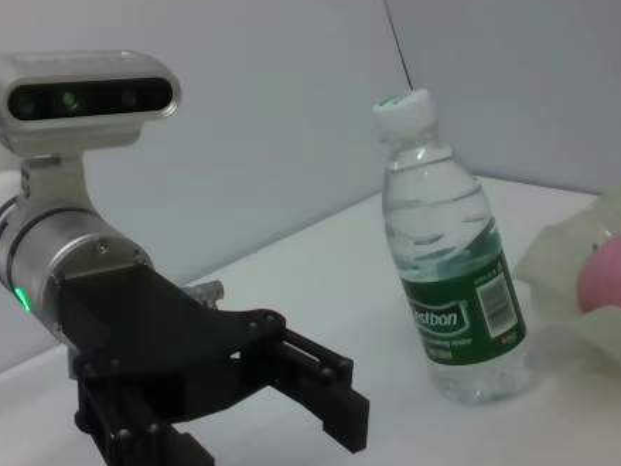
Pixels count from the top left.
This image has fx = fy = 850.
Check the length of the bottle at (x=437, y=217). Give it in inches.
7.2

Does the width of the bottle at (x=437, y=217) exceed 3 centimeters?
Yes

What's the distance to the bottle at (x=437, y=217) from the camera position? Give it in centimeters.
45.9

